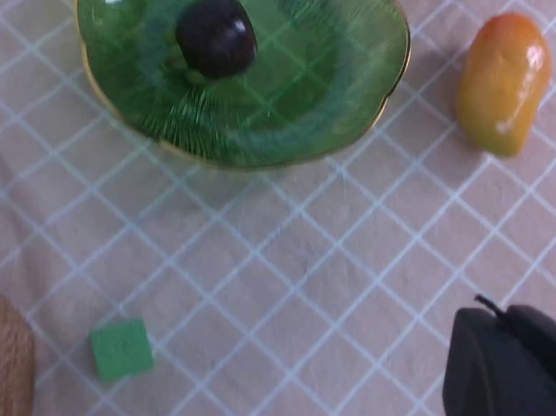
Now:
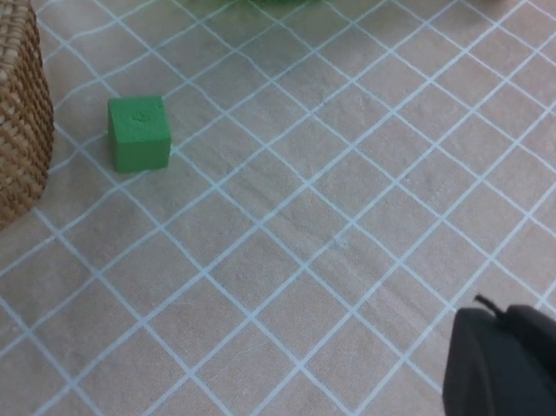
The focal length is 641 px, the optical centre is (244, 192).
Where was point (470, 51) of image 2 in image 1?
[460, 196]
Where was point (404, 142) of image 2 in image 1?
[386, 316]
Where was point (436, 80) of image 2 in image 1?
[422, 236]
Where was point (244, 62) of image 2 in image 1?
[227, 229]
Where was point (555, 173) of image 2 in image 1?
hidden
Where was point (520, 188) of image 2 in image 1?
hidden
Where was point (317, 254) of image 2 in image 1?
out of view
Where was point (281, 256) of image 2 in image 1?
out of view
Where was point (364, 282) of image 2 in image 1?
out of view
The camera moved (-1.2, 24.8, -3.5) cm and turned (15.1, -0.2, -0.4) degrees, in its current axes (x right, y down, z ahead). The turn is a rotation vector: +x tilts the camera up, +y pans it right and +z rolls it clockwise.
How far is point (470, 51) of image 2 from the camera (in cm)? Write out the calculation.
Match in image 1: (460, 196)
Lens distortion: small
With the camera's turn undone = (460, 196) rotated by (-15.1, 0.2, 0.4) degrees = (470, 371)
Shift in y = 371 - 51 = 320 px
Pixels from centre = 371 - 192 = 179 px
Depth = (focal length * move down - pixels from centre * move ahead) / shift = (641 * 24.8 - 179 * (-3.5)) / 320 = (15896.8 - (-626.5)) / 320 = 16523.3 / 320 = 51.6 cm
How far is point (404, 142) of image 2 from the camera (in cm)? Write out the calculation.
Match in image 1: (386, 316)
Lens distortion: small
With the camera's turn undone = (386, 316) rotated by (-15.1, 0.2, 0.4) degrees = (400, 507)
Shift in y = 507 - 142 = 365 px
Pixels from centre = 507 - 192 = 315 px
Depth = (focal length * move down - pixels from centre * move ahead) / shift = (641 * 24.8 - 315 * (-3.5)) / 365 = (15896.8 - (-1102.5)) / 365 = 16999.3 / 365 = 46.6 cm
